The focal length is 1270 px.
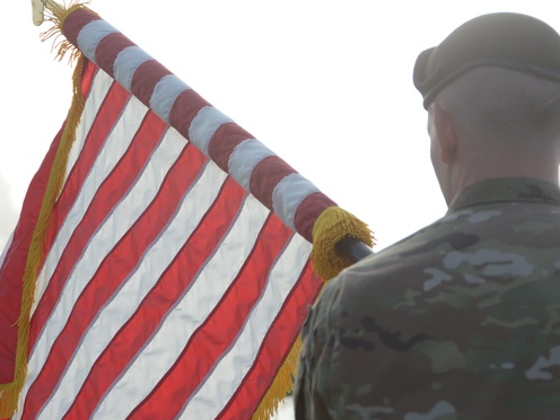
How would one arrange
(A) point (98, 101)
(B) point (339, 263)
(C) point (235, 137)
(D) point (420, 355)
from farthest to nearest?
(A) point (98, 101)
(C) point (235, 137)
(B) point (339, 263)
(D) point (420, 355)

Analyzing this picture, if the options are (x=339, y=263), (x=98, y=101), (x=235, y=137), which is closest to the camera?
(x=339, y=263)

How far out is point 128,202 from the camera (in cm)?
449

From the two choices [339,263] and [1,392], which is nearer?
[339,263]

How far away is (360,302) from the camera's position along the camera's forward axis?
2003 millimetres

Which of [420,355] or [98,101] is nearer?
[420,355]

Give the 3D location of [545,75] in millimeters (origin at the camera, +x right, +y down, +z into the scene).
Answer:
(427, -217, 2057)

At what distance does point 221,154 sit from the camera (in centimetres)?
387

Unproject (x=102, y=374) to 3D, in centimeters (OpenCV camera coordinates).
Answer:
(-60, 56, 429)

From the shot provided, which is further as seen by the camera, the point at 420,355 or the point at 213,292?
the point at 213,292

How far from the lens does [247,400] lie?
155 inches

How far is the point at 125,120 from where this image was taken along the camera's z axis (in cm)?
457

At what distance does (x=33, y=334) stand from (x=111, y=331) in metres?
0.34

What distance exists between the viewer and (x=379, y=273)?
2.02 m

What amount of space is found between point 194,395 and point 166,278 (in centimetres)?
46

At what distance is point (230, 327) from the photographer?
13.4 feet

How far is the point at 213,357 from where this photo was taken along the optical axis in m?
4.09

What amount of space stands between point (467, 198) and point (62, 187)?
9.23 ft

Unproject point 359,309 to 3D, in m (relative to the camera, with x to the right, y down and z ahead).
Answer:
(0.13, 0.16, 2.00)

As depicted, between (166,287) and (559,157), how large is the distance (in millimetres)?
2392

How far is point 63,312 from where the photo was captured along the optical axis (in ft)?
14.6

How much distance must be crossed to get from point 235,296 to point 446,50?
210cm

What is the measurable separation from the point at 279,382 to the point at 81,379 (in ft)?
2.72
